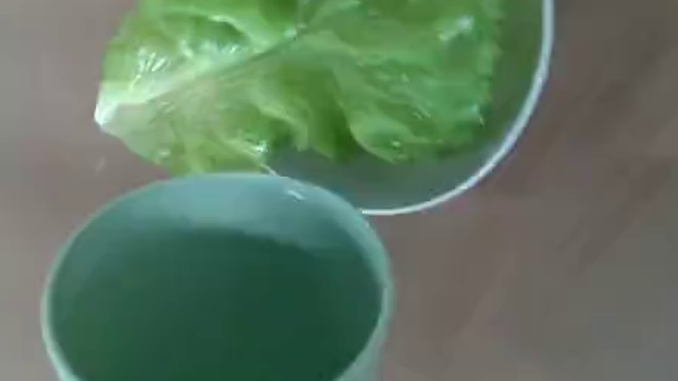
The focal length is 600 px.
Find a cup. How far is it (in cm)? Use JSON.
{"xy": [215, 305], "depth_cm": 15.8}
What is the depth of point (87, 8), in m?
0.32
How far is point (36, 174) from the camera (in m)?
0.40
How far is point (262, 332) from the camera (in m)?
0.16
